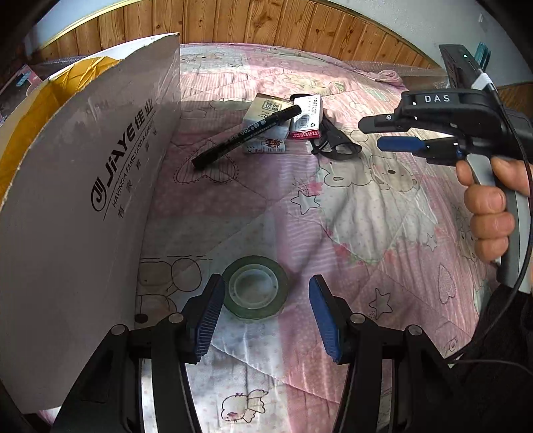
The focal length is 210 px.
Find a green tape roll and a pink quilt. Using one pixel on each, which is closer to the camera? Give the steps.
Green tape roll: at (256, 281), depth: about 14.4 cm
Pink quilt: at (380, 223), depth: about 19.9 cm
Comparison: 14.4 < 19.9
Closer to the camera: green tape roll
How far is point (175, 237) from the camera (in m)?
0.157
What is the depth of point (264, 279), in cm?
14.6
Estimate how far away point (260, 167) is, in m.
0.207
